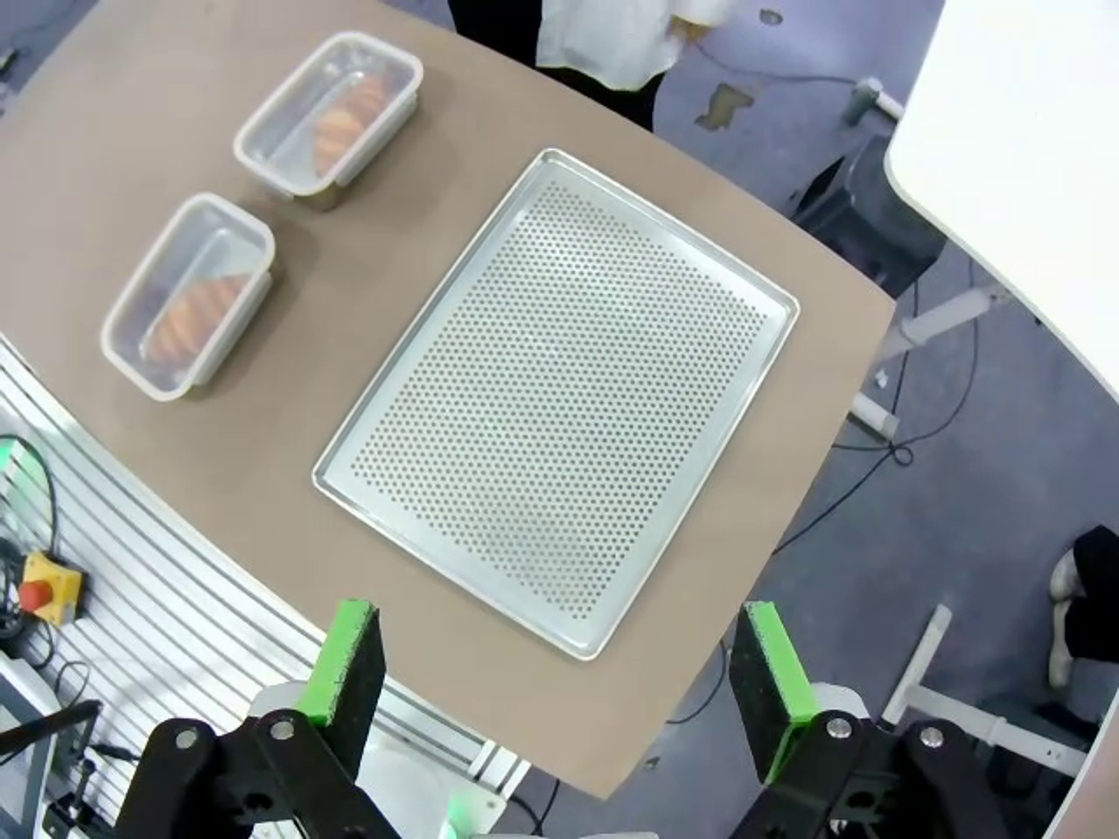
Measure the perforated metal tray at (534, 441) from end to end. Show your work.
Real size ≈ 40.9 cm
Edges: (447, 575), (674, 218)
Apparent size = √((674 − 447)² + (575 − 218)²) = 423 px
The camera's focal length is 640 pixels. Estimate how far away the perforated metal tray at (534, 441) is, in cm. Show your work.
Depth = focal length × real size / apparent size = 640 × 40.9 / 423 = 61.9 cm
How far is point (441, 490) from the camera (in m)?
0.57
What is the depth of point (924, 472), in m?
1.52
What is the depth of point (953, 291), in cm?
158.4
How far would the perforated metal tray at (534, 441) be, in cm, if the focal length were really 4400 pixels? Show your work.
Depth = focal length × real size / apparent size = 4400 × 40.9 / 423 = 425.4 cm
